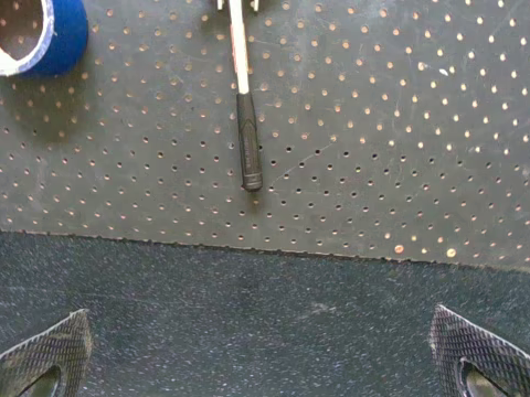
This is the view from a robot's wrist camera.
How far must the arm move sideways so the gripper is aligned with the tape roll at <55, 55>, in centimeters?
Roughly 15.8cm left.

How far must the arm move sideways so the gripper is aligned with the pegboard at <435, 100>, in centimeters?
Roughly 14.2cm right.

How far must the arm move sideways so the gripper is aligned with the hammer at <252, 169>, in centimeters?
Roughly 1.2cm left.

Estimate the vertical offset, in the gripper frame, from the end-effector axis to the pegboard at <435, 100>. Use centimeters.
Target offset 0.5cm up.

camera to the hammer at <252, 169> distance pls
Use centimeters.
It's 32.6cm away.

In this wrist-cam shot, should you move up or down to point straight at the tape roll at <55, 55>?
Up, in the image.

How far must you still advance to be level with the pegboard at <435, 100>, in centimeters?
Something like 23.6cm.

How far does the camera sit from the tape roll at <55, 55>, in centimeters?
The tape roll at <55, 55> sits about 26.9cm away.

